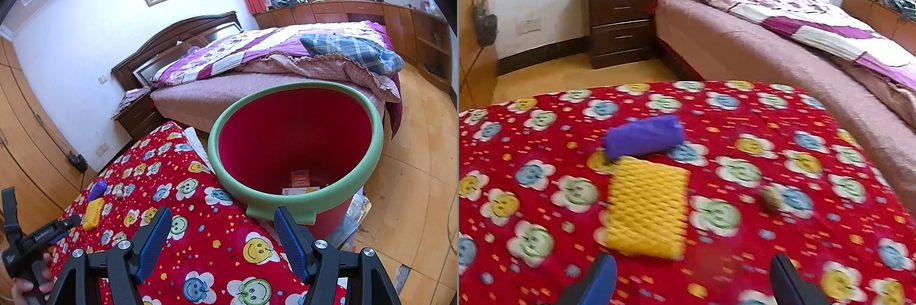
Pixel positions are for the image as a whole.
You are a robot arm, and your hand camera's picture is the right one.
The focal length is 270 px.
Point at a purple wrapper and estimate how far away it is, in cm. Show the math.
Position in the image: (644, 136)
Endpoints: (602, 144), (683, 129)
Size in the image = √((683 - 602)² + (144 - 129)²) = 82 px
Physical size ≈ 7.5 cm
Depth = focal length × physical size / size in the image = 270 × 7.5 / 82 = 24.7 cm
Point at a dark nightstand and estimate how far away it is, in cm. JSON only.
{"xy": [619, 23], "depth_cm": 134.8}
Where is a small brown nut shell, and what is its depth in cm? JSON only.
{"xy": [769, 198], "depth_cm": 21.9}
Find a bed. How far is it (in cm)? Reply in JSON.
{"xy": [784, 44], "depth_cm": 86.4}
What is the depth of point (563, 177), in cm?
21.6
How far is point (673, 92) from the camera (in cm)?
32.2
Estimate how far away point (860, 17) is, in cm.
223.3
